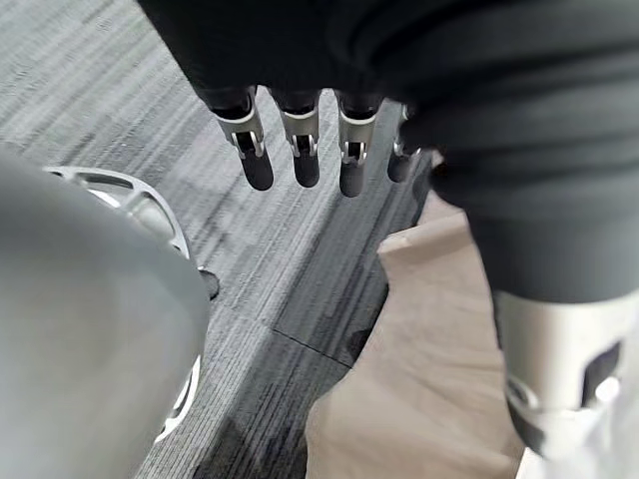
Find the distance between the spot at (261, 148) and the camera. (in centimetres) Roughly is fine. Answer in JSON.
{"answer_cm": 15}
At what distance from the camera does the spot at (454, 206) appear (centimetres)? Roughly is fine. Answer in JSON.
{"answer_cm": 7}
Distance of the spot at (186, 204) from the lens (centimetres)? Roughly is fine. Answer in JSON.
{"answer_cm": 63}
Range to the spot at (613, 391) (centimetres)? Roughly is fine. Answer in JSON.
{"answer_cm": 7}
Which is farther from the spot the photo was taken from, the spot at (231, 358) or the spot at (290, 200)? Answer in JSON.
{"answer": "spot at (290, 200)"}
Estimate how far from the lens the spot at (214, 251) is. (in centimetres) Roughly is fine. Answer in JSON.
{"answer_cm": 63}
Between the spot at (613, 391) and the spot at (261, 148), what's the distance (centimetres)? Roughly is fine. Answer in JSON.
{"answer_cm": 15}
